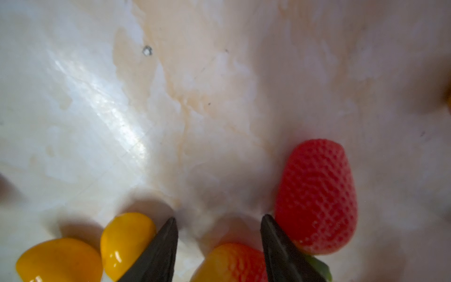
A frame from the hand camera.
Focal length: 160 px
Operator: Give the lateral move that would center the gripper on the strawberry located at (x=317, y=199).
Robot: 4.3 centimetres right
